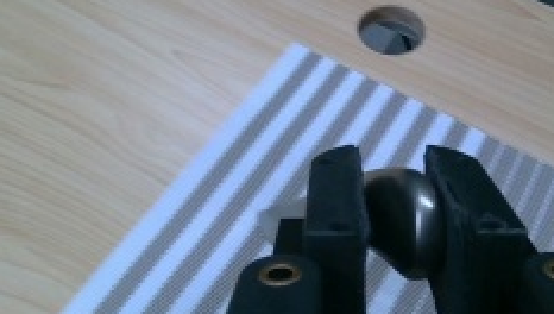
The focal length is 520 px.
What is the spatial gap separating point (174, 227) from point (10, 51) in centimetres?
19.1

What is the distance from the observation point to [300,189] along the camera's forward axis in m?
0.314

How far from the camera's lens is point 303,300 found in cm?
6.5

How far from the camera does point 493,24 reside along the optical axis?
14.38 inches

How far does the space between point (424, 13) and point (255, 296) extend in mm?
353

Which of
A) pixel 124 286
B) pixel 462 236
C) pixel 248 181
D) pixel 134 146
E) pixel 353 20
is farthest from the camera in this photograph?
pixel 353 20

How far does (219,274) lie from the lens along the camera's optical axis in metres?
0.292

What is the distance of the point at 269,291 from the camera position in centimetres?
6.7

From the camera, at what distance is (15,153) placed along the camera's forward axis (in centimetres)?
34.7

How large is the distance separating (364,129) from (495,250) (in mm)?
262

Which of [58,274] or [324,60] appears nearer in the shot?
[58,274]

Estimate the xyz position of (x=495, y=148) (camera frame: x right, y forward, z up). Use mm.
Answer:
(139, 313, 5)

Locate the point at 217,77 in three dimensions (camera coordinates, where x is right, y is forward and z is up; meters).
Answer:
(-0.039, 0.363, 0.055)

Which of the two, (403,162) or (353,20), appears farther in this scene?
(353,20)

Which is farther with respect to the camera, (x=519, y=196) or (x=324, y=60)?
(x=324, y=60)

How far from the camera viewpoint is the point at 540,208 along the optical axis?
0.953ft

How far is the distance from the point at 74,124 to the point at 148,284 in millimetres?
124

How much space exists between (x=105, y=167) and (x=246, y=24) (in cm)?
14.2

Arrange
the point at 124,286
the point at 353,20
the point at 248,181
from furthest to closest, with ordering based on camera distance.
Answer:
the point at 353,20
the point at 248,181
the point at 124,286

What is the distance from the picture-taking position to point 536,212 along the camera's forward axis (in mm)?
290

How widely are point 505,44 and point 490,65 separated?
24mm

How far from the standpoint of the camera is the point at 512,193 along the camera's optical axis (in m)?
0.297

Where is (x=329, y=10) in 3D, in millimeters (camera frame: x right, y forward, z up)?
(40, 386, 110)
